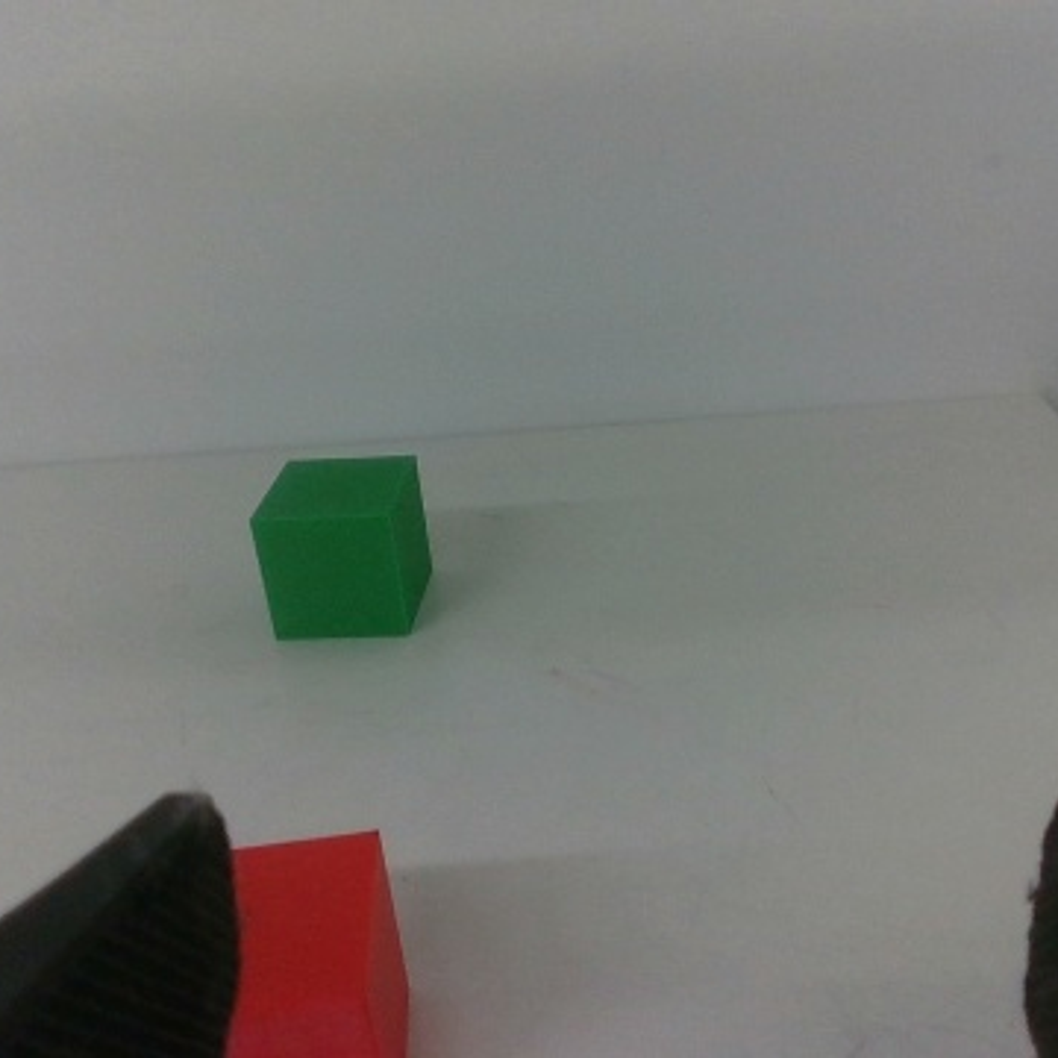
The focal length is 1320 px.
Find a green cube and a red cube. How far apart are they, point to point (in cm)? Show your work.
Green cube: at (342, 551), depth ≈ 46.9 cm
Red cube: at (312, 941), depth ≈ 27.0 cm
Offset in the image plane ≈ 8.1 cm
Depth offset = 46.9 − 27.0 = 19.9 cm
Total distance = √(offset in the image plane² + depth offset²) = √(8.1² + 19.9²) = 21.5 cm
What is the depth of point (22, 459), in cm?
66.3
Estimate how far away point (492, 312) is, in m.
0.626
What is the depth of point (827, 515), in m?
0.540
